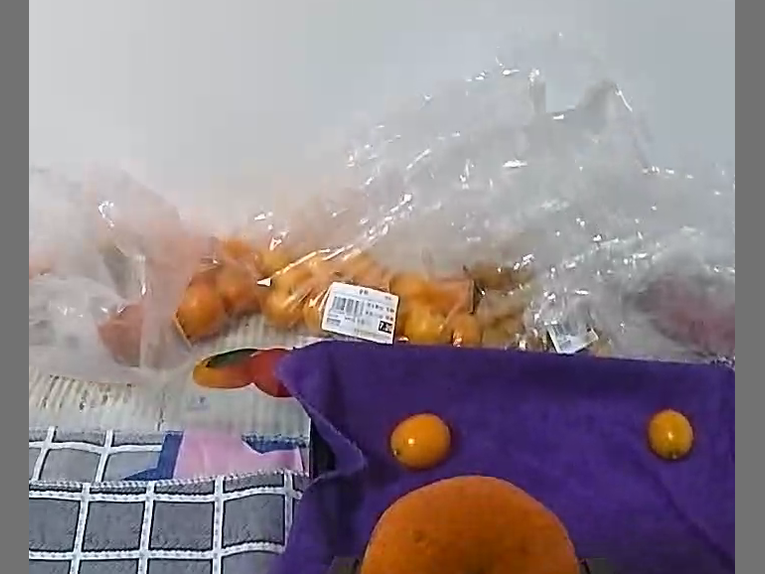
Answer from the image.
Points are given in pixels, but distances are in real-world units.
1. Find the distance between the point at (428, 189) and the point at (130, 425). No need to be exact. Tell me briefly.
Best guess: 0.26 m.
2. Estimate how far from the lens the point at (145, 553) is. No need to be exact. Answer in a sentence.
Its depth is about 0.29 m.
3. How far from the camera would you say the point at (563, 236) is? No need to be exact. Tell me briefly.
Looks like 0.45 m.
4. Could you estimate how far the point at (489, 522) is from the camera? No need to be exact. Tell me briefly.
Close to 0.10 m.
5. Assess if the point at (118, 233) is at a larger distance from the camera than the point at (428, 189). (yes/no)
no
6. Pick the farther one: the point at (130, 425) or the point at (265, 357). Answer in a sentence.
It's the point at (265, 357).
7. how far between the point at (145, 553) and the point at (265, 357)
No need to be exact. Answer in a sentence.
It comes to 0.18 m.
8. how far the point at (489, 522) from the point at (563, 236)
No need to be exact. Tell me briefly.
Just about 0.38 m.
